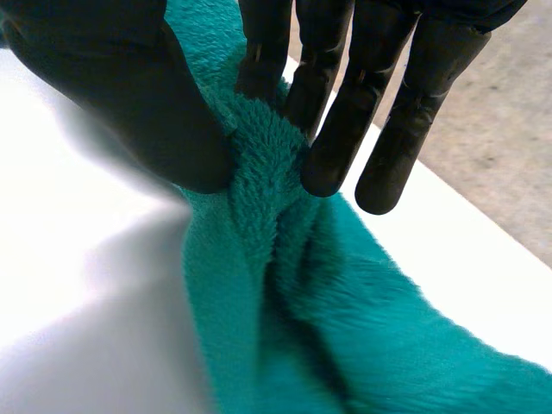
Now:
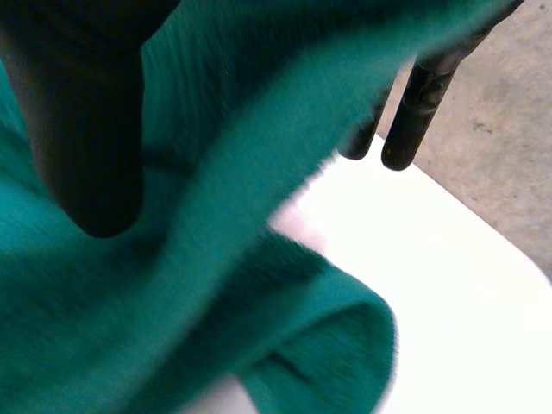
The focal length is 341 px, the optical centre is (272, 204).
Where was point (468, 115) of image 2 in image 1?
out of view
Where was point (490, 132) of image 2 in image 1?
out of view
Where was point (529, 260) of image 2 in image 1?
out of view
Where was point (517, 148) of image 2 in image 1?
out of view
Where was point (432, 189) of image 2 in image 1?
out of view
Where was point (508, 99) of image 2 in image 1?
out of view
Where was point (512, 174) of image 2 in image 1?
out of view
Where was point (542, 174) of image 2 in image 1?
out of view
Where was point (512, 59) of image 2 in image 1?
out of view
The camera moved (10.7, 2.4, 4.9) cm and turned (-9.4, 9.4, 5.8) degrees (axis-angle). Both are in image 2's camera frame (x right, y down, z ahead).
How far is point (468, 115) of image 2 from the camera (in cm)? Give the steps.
In image 1: out of view, so can't triangulate
Depth ≈ 52.8 cm
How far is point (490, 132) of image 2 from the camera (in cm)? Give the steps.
In image 1: out of view, so can't triangulate
Depth ≈ 52.4 cm
